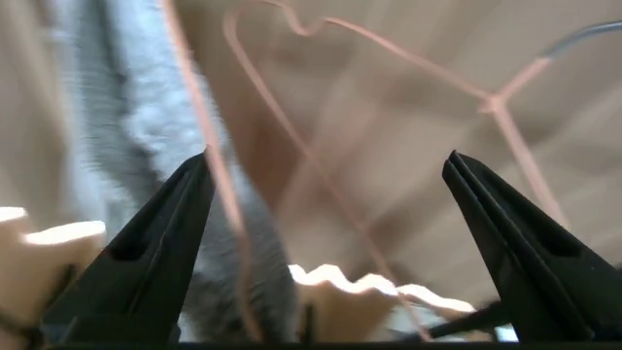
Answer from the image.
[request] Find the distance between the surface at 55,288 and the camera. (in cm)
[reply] Around 80.6 centimetres.
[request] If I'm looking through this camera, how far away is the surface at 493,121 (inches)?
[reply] Around 18.3 inches.
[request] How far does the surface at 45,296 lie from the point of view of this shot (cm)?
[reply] Around 78.8 centimetres.
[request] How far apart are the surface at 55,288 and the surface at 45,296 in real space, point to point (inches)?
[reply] Around 1.0 inches.
